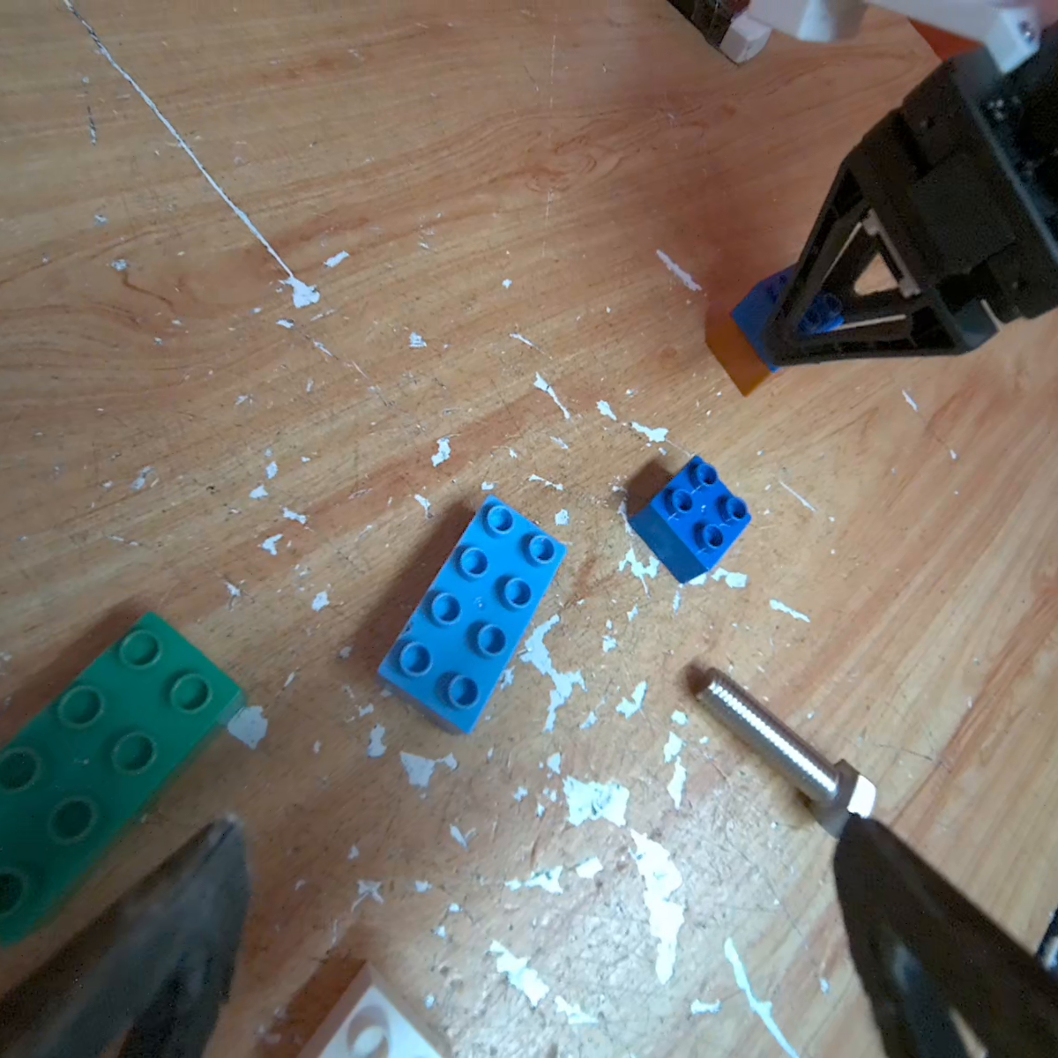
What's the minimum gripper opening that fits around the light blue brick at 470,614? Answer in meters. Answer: About 0.032 meters
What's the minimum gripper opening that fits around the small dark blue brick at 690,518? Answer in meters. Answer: About 0.037 meters
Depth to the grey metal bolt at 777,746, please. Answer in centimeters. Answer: About 20.5 centimeters
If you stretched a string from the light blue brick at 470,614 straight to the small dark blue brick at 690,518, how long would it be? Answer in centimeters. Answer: About 9.1 centimeters
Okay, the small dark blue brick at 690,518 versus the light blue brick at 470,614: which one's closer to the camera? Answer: The light blue brick
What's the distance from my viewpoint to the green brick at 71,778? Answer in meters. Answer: About 0.140 meters
